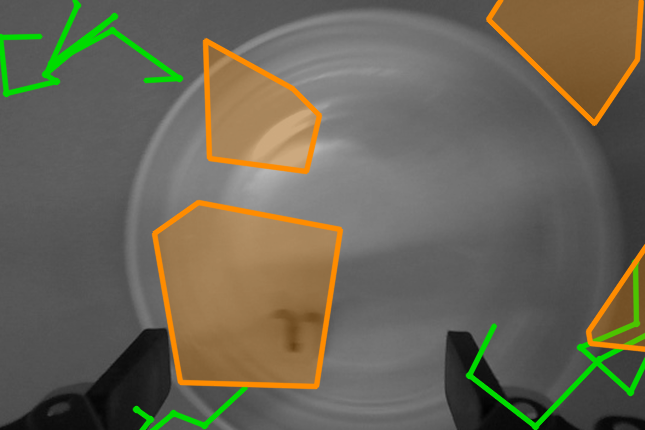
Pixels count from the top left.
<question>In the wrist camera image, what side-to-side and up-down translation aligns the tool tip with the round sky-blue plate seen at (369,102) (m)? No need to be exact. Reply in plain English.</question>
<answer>To point right at the round sky-blue plate seen at (369,102), I need to shift 0.02 metres to the right and 0.09 metres up.</answer>
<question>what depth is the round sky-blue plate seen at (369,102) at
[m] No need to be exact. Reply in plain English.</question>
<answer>The depth of the round sky-blue plate seen at (369,102) is 0.20 metres.</answer>
